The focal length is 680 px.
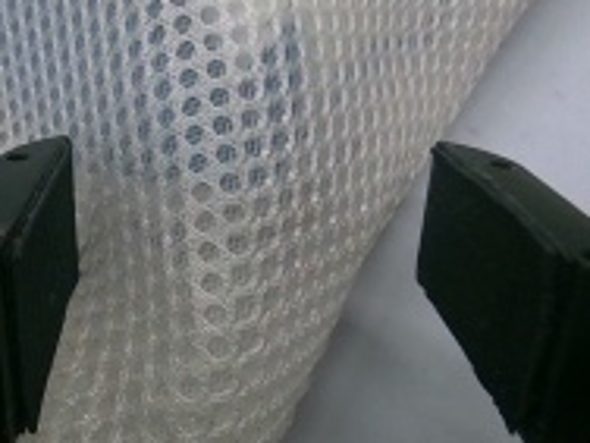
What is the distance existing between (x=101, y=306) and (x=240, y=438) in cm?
2.7

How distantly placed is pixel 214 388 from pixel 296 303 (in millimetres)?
17

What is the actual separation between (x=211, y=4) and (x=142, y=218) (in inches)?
1.33

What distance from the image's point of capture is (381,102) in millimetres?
116

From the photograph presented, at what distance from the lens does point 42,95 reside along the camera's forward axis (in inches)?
4.70

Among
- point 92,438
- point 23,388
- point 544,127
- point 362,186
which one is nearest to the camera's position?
point 23,388

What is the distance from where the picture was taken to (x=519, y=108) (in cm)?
15.4

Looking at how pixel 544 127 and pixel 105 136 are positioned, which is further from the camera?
pixel 544 127

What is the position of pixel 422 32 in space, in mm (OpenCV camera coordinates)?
(22, -34, 125)

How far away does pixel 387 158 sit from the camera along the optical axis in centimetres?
11.8

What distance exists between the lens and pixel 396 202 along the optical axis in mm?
126

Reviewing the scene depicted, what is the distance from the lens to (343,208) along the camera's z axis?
0.11 metres

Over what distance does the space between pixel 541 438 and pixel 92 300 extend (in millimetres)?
60

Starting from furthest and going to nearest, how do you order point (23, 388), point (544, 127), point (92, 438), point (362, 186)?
point (544, 127), point (362, 186), point (92, 438), point (23, 388)

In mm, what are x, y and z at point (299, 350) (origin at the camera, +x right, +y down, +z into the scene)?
(0, 19, 105)

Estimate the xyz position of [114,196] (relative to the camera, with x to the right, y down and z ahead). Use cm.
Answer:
(-2.8, -0.4, 10.3)

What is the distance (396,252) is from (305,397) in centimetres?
3.1

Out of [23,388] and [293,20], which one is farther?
[293,20]

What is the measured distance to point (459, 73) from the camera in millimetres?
137

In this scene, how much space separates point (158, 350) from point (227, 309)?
0.01m

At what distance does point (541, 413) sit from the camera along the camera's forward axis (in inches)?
3.07

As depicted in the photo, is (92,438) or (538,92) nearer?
(92,438)

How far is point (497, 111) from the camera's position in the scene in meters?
0.15
